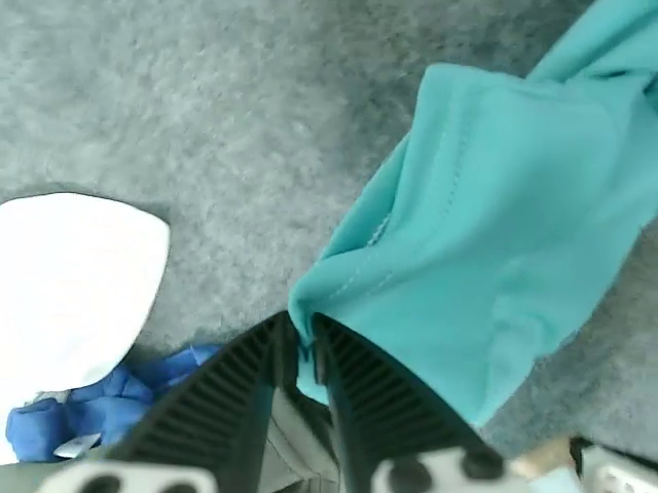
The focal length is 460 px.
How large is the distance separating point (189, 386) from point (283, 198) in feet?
0.473

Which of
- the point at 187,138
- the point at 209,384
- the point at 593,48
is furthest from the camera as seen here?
the point at 187,138

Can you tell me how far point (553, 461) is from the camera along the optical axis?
254mm

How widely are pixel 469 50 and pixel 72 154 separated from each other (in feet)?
0.652

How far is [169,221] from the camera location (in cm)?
24.0

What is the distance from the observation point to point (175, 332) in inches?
10.12

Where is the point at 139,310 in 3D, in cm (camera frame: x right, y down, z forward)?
(-9.7, 3.3, 23.9)

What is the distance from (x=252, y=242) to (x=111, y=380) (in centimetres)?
10.4

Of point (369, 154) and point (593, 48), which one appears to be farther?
point (369, 154)

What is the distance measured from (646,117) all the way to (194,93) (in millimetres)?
193

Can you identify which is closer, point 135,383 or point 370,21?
point 370,21

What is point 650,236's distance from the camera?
21.6 cm

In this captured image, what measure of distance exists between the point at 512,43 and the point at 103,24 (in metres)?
0.188

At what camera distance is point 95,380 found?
0.232 metres

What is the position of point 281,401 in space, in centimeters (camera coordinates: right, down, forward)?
(-2.1, 7.0, 21.1)

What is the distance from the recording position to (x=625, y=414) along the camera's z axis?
0.775 ft

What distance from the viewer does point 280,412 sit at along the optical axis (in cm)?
21.0

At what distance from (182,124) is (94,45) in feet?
0.181

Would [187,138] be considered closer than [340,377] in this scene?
No

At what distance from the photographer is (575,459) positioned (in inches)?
9.82

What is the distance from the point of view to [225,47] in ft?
0.711

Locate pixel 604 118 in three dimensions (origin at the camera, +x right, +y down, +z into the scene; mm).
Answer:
(101, -47, 170)

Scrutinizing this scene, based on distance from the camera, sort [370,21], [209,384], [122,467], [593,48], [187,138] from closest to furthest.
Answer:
[122,467]
[209,384]
[593,48]
[370,21]
[187,138]
